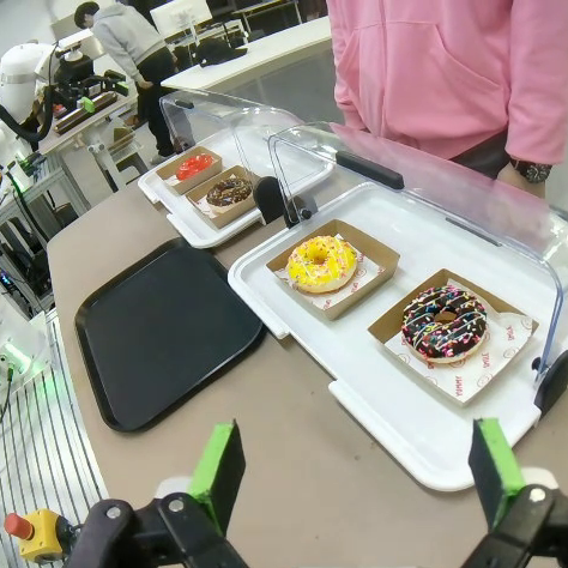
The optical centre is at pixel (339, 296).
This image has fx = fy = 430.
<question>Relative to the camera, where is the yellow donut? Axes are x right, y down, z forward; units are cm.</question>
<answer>(-2.4, -4.3, 56.6)</answer>
